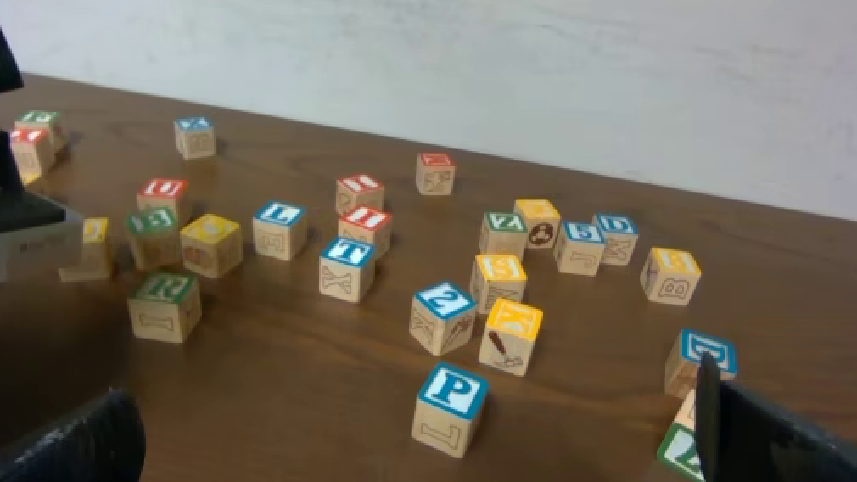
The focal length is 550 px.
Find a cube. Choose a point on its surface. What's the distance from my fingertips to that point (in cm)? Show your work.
Where the fingertips would meet: at (414, 440), depth ≈ 9.5 cm
Cube: at (452, 391), depth ≈ 27.8 cm
Forward = object depth − fingertip depth = 27.8 − 9.5 = 18.3 cm
Right of the fingertips ≈ 1.9 cm
Down from the fingertips ≈ 4.2 cm
Distance = √(forward² + right² + down²) = √(18.3² + 1.9² + 4.2²) = 18.9 cm
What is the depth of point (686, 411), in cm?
29.0
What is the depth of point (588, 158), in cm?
60.1
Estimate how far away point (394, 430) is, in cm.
29.2
